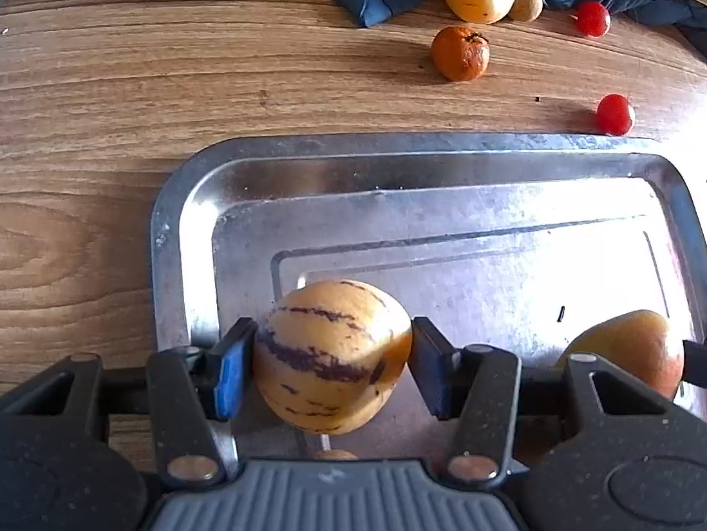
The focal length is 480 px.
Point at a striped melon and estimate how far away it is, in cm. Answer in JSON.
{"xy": [332, 357], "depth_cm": 11.9}
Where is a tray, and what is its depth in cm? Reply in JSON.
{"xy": [181, 218], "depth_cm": 16.5}
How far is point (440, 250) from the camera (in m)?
0.201
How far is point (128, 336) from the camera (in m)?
0.160
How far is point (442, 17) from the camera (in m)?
0.256
